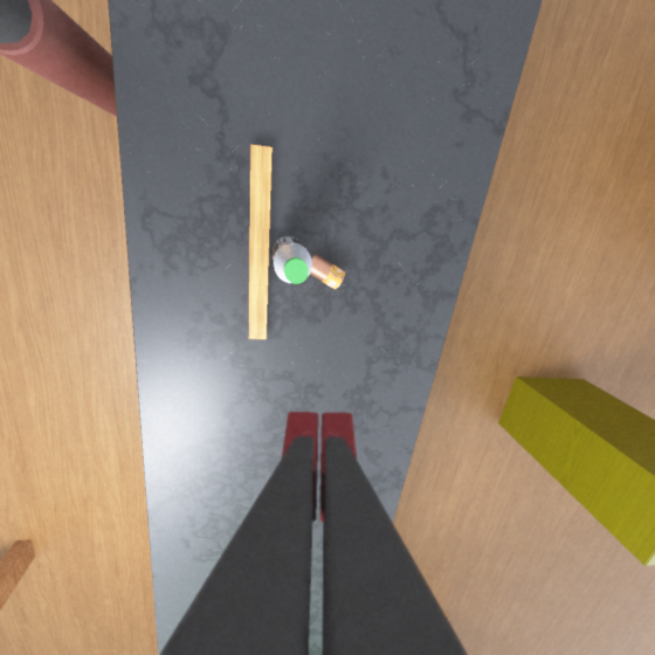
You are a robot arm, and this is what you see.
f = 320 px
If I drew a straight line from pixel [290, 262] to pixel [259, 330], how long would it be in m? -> 0.20 m
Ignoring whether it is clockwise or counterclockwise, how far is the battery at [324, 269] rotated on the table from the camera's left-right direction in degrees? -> 33 degrees
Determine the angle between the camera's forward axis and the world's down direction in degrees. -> 24 degrees
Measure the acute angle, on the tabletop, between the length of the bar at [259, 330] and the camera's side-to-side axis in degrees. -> 84 degrees
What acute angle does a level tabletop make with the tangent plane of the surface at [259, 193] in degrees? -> 0 degrees
